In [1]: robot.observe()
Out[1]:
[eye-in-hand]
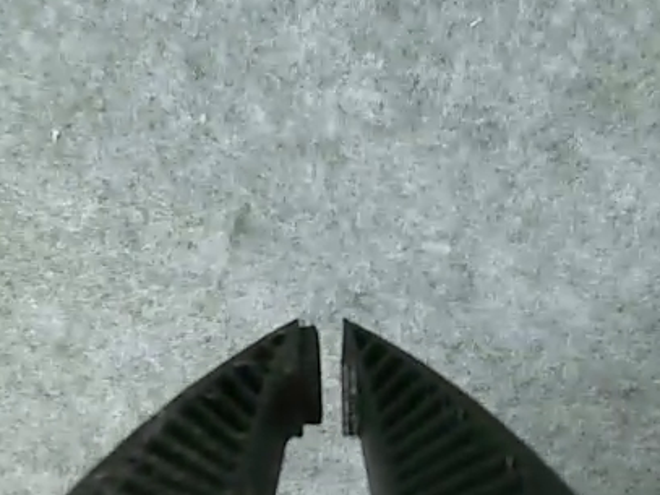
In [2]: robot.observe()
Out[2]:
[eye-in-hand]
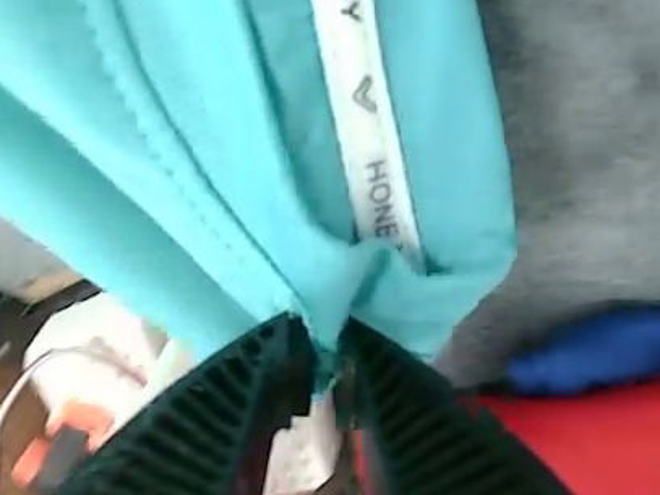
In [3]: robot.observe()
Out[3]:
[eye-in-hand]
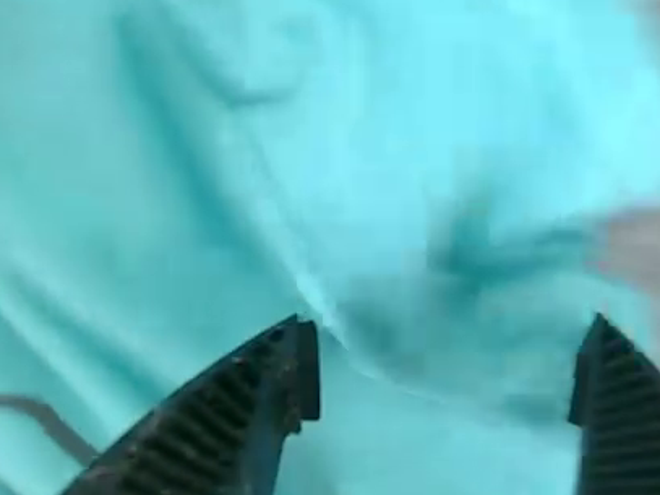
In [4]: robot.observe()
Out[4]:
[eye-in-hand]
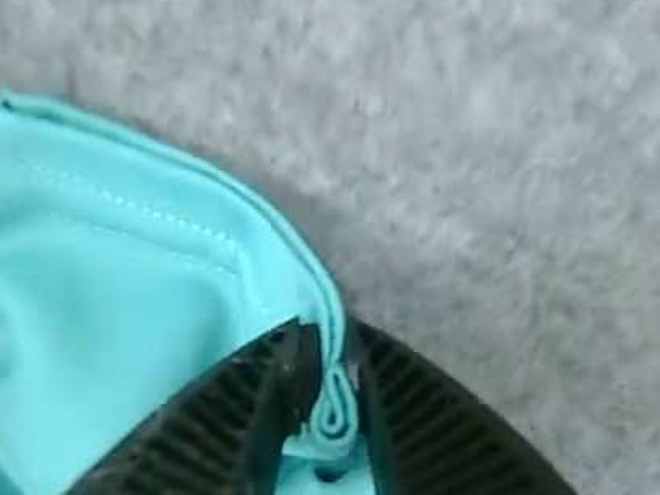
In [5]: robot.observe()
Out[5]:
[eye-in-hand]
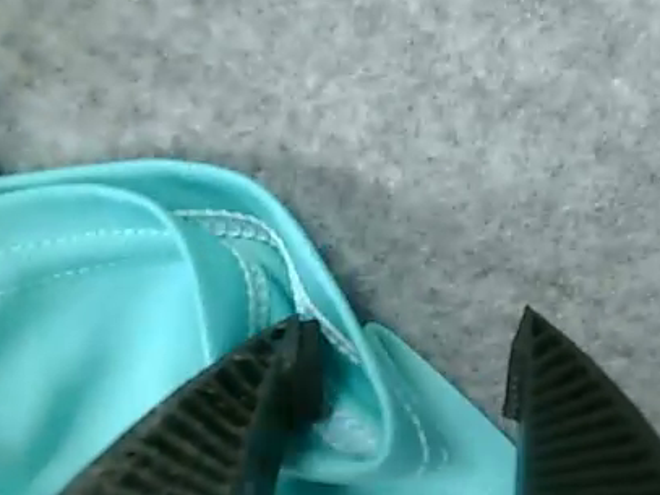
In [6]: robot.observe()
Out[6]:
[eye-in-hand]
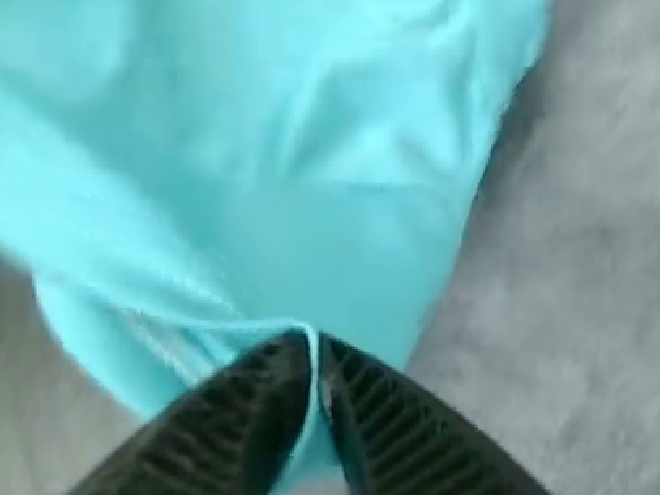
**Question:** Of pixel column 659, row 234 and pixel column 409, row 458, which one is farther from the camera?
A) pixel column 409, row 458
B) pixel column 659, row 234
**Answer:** B

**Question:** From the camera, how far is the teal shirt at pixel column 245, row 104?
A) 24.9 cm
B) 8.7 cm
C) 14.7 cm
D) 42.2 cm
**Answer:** A

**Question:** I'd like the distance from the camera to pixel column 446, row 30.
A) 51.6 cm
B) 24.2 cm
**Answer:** B

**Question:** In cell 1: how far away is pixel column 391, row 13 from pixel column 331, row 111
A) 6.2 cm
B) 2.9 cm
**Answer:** B

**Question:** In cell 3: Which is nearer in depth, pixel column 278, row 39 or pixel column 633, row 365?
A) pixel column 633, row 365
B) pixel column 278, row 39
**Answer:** A

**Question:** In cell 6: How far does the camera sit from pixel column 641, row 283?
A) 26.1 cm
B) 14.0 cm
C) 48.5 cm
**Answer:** A

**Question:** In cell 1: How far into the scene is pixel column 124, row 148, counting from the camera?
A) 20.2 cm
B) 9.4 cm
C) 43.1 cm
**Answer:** A

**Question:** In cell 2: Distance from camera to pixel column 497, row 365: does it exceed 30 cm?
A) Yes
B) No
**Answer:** B

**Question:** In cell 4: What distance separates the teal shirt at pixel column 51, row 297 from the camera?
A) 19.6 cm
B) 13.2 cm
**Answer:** B

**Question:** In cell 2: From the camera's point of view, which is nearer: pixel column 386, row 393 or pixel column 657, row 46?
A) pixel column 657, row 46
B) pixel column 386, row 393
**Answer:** B

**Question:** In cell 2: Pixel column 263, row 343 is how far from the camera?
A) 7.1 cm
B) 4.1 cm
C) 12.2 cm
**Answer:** C

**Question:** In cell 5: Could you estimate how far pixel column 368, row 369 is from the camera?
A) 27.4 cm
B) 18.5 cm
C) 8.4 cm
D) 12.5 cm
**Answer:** D

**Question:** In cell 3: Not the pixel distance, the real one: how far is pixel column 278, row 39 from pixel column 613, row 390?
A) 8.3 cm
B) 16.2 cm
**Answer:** A

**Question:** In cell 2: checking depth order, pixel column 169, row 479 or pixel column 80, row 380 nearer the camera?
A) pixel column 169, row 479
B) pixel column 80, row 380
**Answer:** A

